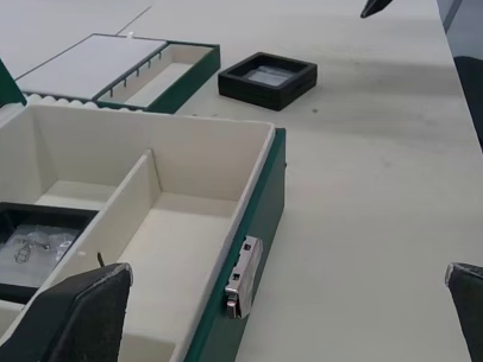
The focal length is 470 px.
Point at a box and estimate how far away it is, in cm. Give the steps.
Position in the image: (120, 72)
Endpoints: (43, 63), (205, 81)
Span in the image = sqrt((205 - 43)**2 + (81 - 63)**2) = 163 px
Actual span ~ 16.1 cm
Depth = focal length * actual span / span in the image = 470 * 16.1 / 163 = 46.4 cm
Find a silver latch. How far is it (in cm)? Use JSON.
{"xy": [239, 290], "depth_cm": 17.6}
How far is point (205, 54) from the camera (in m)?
0.47
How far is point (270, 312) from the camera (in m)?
0.23
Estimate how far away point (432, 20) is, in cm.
56.5
